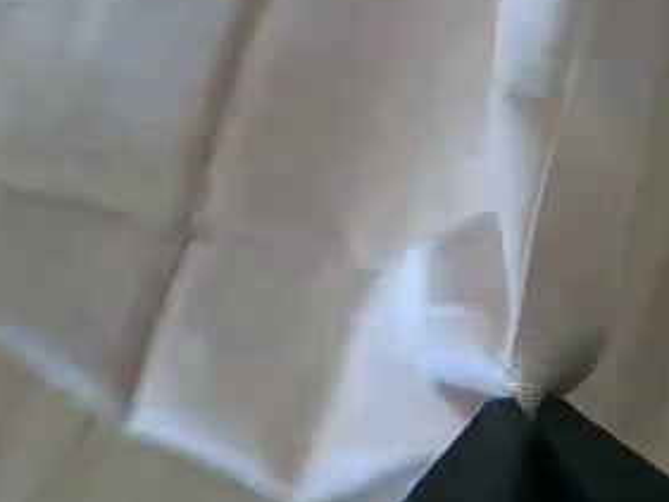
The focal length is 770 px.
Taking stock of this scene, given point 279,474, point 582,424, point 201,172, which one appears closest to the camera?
point 582,424

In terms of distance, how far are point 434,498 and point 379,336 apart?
0.601 ft

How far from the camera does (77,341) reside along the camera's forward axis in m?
0.283

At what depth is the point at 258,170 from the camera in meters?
0.286

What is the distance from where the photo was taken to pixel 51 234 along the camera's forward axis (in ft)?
0.972

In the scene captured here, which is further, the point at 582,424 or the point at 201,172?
the point at 201,172

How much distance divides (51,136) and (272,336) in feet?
0.382

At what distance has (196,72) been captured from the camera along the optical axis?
0.994 feet

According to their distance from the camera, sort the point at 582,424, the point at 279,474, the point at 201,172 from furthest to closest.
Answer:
the point at 201,172 > the point at 279,474 > the point at 582,424

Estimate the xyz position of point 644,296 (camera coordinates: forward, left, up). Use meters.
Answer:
(0.244, -0.103, -0.015)

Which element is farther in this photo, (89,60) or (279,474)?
(89,60)

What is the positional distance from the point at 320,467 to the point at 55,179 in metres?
0.145

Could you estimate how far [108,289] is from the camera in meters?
0.286

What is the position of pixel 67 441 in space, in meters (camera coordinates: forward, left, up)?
(0.273, 0.089, -0.065)

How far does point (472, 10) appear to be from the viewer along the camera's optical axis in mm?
285

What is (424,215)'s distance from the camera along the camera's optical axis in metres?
0.267

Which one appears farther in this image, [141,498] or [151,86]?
[151,86]

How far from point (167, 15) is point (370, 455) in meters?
0.185

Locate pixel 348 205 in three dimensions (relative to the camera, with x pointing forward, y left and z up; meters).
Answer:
(0.275, -0.006, 0.016)

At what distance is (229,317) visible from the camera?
27.3cm

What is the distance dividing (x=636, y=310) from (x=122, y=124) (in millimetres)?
198

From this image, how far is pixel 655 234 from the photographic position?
0.815ft

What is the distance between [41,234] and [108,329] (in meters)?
0.045
